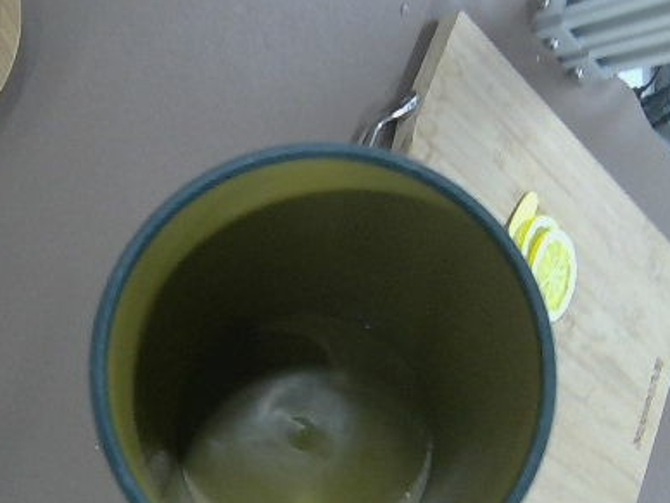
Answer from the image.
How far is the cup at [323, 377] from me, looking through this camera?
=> 7.7 inches
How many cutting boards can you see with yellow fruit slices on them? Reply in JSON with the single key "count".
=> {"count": 1}
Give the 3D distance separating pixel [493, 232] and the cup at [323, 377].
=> 2.8 inches
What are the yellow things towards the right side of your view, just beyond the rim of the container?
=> They look like slices of lemon.
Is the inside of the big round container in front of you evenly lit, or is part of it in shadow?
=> Much of the inside is in dark shadow, with a lighter patch at the bottom.
